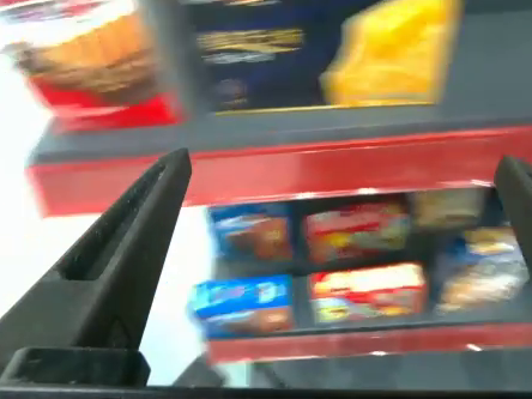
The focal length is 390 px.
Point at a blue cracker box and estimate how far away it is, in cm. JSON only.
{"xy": [241, 307], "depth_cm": 51.8}
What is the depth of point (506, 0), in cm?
35.9
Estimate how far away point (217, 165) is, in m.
0.280
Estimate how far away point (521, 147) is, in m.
0.270
